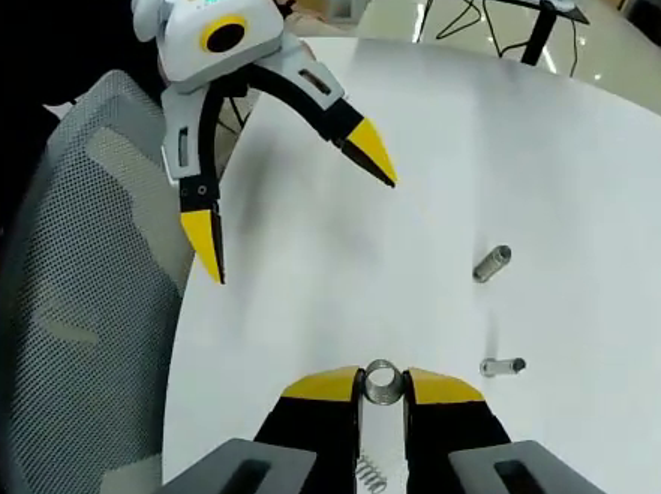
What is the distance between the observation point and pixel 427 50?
1.267 ft

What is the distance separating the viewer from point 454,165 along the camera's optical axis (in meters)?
0.304

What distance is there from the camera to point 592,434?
18.1cm

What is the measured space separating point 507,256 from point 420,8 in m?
2.338

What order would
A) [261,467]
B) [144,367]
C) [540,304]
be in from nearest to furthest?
[261,467]
[540,304]
[144,367]

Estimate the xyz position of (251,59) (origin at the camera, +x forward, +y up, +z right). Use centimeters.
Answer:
(17.2, 11.7, -5.4)

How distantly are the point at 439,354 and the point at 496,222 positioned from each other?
138 millimetres

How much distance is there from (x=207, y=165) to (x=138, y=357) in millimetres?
203

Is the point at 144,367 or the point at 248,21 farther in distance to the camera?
the point at 144,367

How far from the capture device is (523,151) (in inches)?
11.96

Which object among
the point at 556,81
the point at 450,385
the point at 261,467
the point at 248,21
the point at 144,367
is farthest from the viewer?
the point at 556,81

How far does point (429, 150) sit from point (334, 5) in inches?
33.13

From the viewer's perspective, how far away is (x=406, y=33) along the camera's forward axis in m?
1.586

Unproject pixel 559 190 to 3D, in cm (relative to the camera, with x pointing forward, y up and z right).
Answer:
(28.0, 6.1, 25.1)

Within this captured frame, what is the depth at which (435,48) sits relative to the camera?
38.7cm

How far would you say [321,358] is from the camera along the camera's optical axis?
24.7 centimetres

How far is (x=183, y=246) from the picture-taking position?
30.7 centimetres

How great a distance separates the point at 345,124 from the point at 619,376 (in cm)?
34.6

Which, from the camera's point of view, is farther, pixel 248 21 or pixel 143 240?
pixel 143 240

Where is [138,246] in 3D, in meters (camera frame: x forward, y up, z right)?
(0.260, -0.001, -0.182)

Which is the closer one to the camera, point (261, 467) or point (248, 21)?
point (261, 467)

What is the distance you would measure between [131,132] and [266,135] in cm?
15.6

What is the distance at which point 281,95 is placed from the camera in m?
0.201
